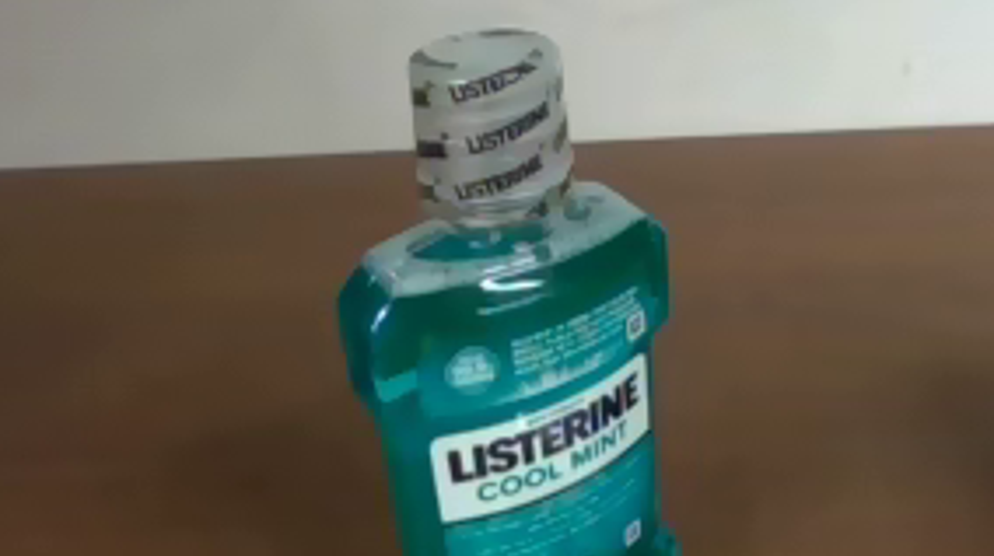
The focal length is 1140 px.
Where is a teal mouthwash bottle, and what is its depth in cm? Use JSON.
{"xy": [509, 298], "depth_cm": 23.8}
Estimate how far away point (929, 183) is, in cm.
56.1
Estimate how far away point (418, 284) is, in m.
0.235
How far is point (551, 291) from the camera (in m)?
0.241
